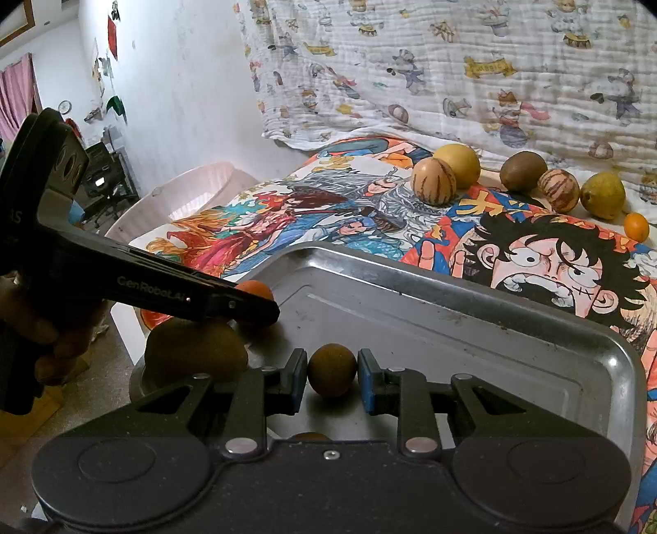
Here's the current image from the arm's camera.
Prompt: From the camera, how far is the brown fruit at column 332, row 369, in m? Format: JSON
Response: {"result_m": 0.131}

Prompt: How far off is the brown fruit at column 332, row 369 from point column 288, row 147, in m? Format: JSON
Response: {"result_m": 0.707}

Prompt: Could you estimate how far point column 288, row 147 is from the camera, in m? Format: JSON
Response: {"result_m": 0.716}

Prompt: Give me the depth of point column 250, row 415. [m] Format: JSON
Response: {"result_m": 0.066}

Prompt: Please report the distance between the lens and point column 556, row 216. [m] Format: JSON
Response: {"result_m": 0.259}

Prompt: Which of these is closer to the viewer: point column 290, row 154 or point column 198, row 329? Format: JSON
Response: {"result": "point column 198, row 329"}

